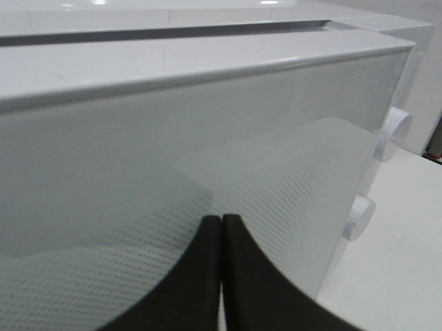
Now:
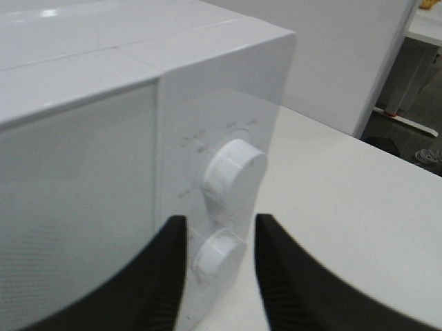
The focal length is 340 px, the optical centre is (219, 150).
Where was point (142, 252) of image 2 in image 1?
on the gripper
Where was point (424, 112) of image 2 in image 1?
out of view
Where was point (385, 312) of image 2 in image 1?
on the gripper
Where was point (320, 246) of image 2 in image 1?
[408, 239]
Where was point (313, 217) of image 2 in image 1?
[398, 215]
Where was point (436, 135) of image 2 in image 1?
out of view
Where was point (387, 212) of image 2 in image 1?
out of view
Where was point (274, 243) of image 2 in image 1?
on the gripper
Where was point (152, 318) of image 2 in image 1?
on the gripper
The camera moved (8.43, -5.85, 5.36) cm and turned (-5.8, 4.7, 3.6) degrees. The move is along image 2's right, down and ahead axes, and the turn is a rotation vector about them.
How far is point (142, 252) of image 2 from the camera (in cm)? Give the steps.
In image 1: it moves with the camera, so can't triangulate
Depth ≈ 9.1 cm
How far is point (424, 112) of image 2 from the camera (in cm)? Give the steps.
In image 1: out of view, so can't triangulate
Depth ≈ 222.0 cm
